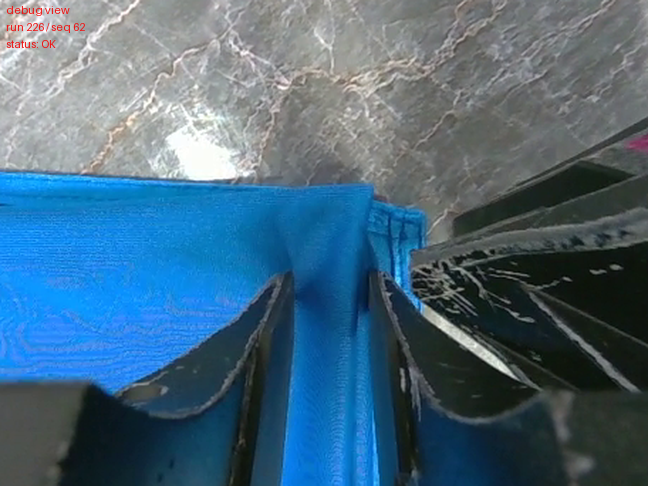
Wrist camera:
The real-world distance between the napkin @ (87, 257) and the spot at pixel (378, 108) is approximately 8.7 cm.
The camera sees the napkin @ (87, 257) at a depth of 15.1 cm.
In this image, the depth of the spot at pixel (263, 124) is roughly 13.9 cm.
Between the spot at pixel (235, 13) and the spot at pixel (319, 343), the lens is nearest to the spot at pixel (235, 13).
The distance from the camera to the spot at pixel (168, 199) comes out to 14.5 cm.
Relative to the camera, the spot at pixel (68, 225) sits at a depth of 14.7 cm.
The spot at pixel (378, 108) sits 13.8 cm from the camera.
